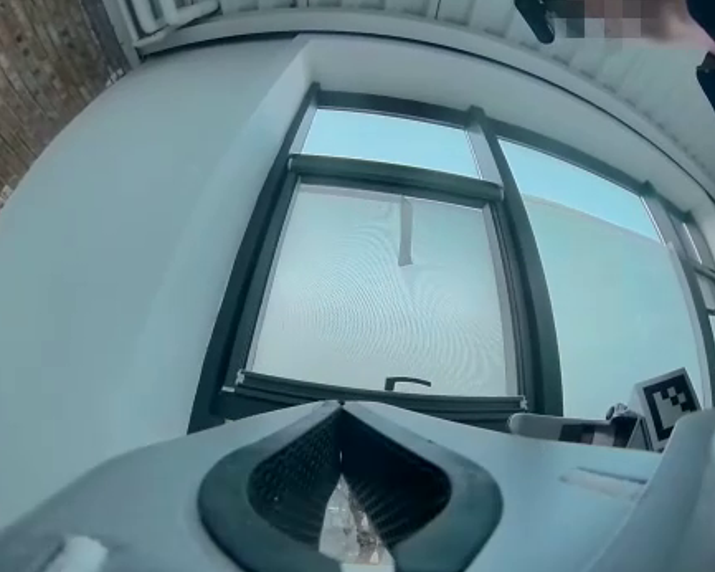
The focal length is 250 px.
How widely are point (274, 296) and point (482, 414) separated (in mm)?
654

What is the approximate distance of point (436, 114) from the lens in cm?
119.7

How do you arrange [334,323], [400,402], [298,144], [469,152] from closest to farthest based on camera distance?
[400,402], [334,323], [298,144], [469,152]

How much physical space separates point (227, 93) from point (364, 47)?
2.532 ft

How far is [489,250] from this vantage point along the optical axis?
0.862 meters

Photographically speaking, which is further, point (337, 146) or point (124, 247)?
point (337, 146)

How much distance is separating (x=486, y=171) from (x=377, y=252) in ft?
2.204

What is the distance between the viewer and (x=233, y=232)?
1.972 feet

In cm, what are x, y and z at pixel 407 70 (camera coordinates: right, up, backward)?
(27.4, 109.2, -102.1)

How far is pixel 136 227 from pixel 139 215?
0.031 m

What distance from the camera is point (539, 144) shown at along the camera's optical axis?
1208 mm

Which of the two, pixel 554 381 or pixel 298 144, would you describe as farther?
pixel 298 144

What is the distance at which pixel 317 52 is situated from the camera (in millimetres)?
949

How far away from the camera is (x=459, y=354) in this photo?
0.695 m

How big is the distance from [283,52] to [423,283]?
1.127 metres

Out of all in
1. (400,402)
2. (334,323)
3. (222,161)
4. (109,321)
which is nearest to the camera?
(109,321)

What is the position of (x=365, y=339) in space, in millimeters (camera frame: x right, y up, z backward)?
(24, -150, -689)

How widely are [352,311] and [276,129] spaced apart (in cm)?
68.1

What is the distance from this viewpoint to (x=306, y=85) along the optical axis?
100.3cm

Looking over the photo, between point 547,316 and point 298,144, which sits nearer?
point 547,316

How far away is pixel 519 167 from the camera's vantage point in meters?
1.119

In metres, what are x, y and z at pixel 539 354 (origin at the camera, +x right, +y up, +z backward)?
(0.511, -0.193, -0.615)

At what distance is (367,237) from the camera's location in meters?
0.831
